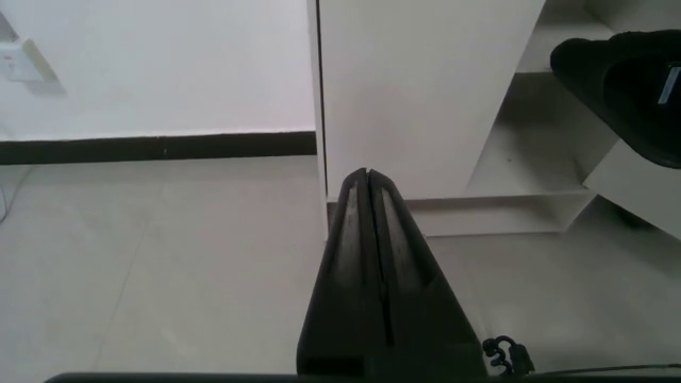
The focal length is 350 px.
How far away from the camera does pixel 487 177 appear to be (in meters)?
0.56

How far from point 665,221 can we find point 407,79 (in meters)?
0.43

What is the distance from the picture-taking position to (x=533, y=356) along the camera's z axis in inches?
20.19

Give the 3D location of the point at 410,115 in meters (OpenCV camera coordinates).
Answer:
(0.088, -0.097, 0.422)

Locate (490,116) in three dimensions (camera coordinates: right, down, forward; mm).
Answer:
(188, -98, 427)

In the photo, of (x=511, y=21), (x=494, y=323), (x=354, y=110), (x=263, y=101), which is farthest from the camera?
(x=263, y=101)

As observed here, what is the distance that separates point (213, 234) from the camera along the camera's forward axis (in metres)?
0.64

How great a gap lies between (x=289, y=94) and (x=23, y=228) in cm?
55.9

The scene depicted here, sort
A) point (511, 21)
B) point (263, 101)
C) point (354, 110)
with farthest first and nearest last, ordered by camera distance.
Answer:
point (263, 101)
point (354, 110)
point (511, 21)

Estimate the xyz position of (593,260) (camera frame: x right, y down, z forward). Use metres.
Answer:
(0.462, 0.118, 0.620)

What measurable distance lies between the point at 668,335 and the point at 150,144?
97.8 cm

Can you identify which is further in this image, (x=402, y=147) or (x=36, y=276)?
(x=36, y=276)

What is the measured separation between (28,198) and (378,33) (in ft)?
2.48

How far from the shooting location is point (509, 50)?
0.36 metres

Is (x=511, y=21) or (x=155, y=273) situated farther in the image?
(x=155, y=273)

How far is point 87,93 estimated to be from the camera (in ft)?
2.06

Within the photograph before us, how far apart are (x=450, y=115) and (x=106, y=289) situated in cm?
60.3

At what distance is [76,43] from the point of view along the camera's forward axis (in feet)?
1.86

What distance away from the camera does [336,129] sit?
0.43m

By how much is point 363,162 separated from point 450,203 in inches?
9.79

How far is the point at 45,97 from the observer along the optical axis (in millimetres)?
630

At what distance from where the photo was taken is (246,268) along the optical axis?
600mm
